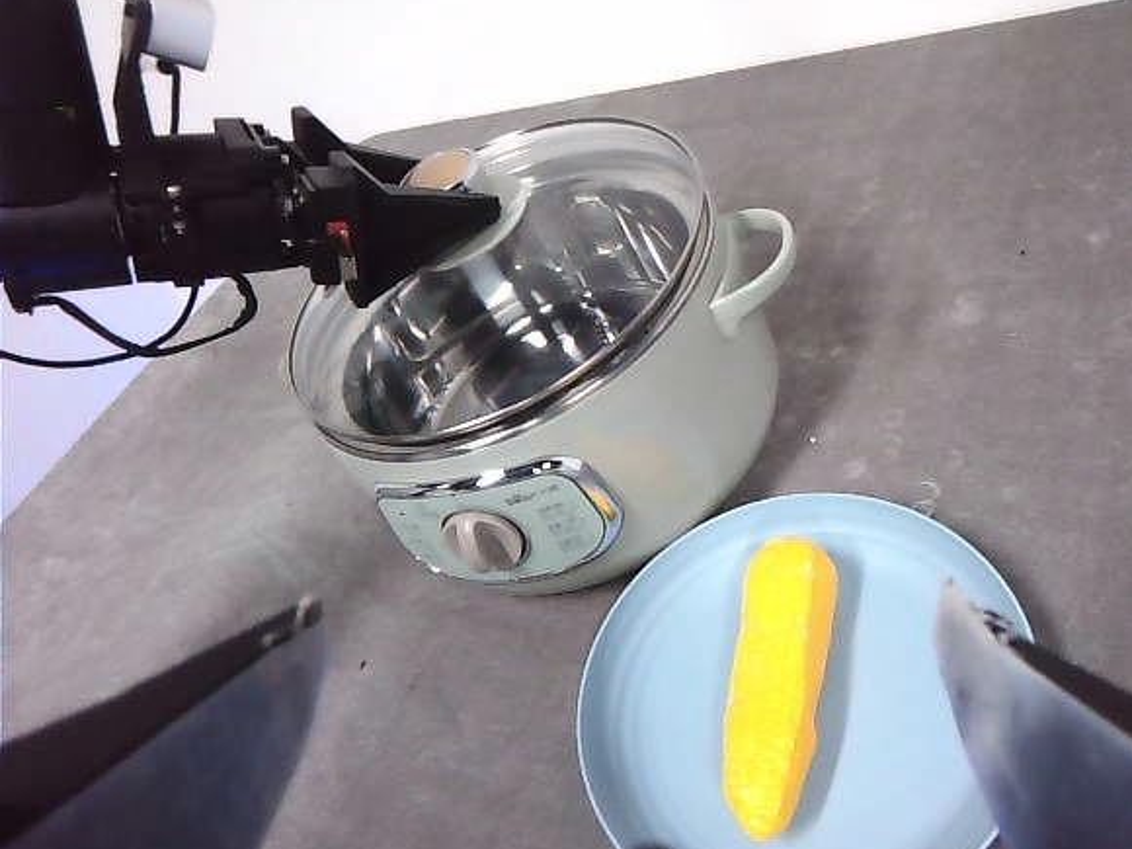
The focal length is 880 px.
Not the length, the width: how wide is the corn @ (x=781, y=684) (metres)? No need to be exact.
0.04

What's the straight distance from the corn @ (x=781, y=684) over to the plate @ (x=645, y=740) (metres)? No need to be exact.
0.08

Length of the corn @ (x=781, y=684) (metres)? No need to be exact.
0.13

